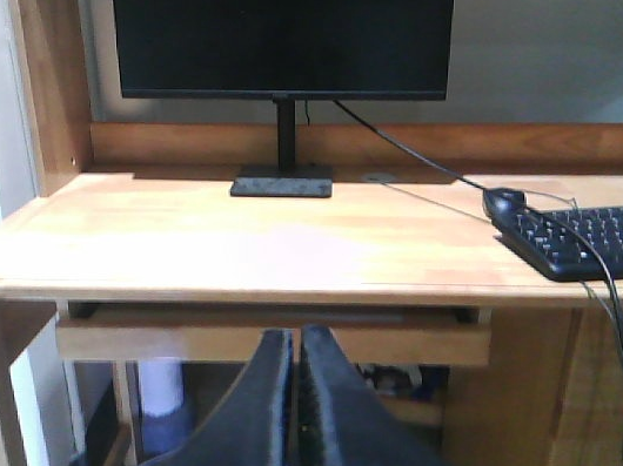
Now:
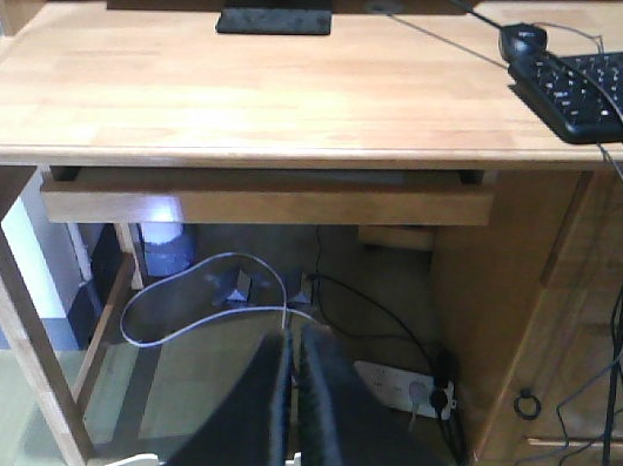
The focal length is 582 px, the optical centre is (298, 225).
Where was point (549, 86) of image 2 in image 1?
[530, 233]
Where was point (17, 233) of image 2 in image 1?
[18, 391]
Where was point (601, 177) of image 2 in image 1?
[590, 317]
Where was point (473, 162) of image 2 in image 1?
[466, 298]
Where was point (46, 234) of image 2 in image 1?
[47, 394]
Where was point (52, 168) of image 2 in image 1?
[70, 304]
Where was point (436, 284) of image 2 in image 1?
[448, 459]
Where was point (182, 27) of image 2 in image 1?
[199, 192]
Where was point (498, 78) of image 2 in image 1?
[484, 230]
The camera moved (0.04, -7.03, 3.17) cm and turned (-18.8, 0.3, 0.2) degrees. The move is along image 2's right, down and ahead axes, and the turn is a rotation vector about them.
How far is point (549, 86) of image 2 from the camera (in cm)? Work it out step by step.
In image 1: (530, 233)
Lens distortion: small
Corrected for the turn = (530, 233) rotated by (18.8, -0.3, -0.2) degrees = (538, 35)
Parallax in y = 35 − 86 = -51 px
Pixels from centre = 35 − 225 = -190 px
Depth = (focal length × move down − pixels from centre × move ahead) ÷ parallax = (582 × (-7.03) − (-190) × 3.17) ÷ (-51) = (-4091.46 − (-602.3)) ÷ (-51) = -3489.16 ÷ (-51) = 68.4 cm
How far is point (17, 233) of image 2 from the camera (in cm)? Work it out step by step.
In image 1: (18, 391)
Lens distortion: small
Corrected for the turn = (18, 391) rotated by (18.8, -0.3, -0.2) degrees = (25, 197)
Parallax in y = 197 − 233 = -36 px
Pixels from centre = 197 − 225 = -28 px
Depth = (focal length × move down − pixels from centre × move ahead) ÷ parallax = (582 × (-7.03) − (-28) × 3.17) ÷ (-36) = (-4091.46 − (-88.76)) ÷ (-36) = -4002.7 ÷ (-36) = 111.2 cm
